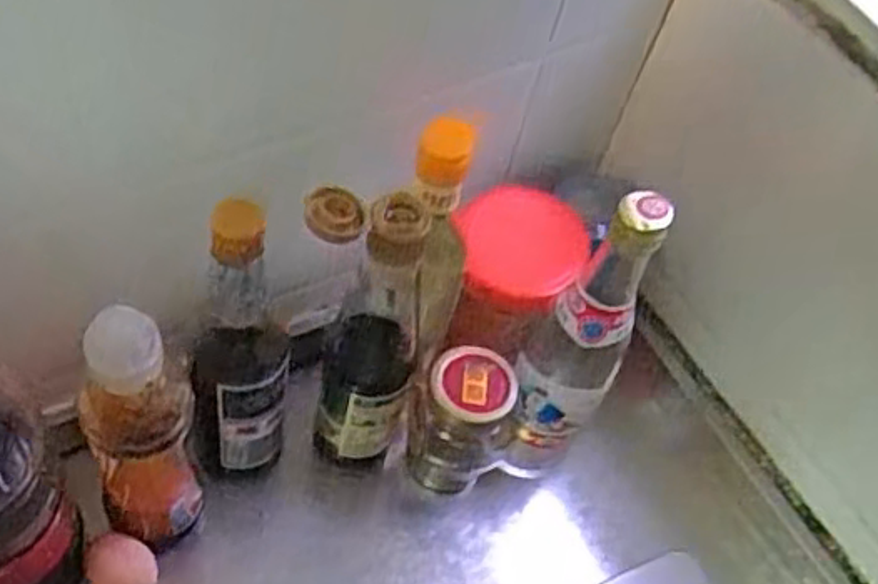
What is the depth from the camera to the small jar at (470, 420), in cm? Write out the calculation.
Opposite edges: (460, 346), (460, 492)
True span parallel to the image plane ≈ 10.6 cm
Span in the image = 492 - 346 = 146 px
Focal length ≈ 930 px
Distance from the camera = focal length × true span / span in the image = 930 × 10.6 / 146 = 67.5 cm
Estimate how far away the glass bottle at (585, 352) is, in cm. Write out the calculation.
Opposite edges: (655, 190), (512, 475)
True span parallel to the image plane ≈ 21.5 cm
Span in the image = √((655 - 512)² + (475 - 190)²) = 319 px
Distance from the camera = focal length × true span / span in the image = 930 × 21.5 / 319 = 62.7 cm
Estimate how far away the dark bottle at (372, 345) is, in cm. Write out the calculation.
Opposite edges: (403, 189), (348, 465)
True span parallel to the image plane ≈ 19.2 cm
Span in the image = √((403 - 348)² + (465 - 189)²) = 281 px
Distance from the camera = focal length × true span / span in the image = 930 × 19.2 / 281 = 63.5 cm
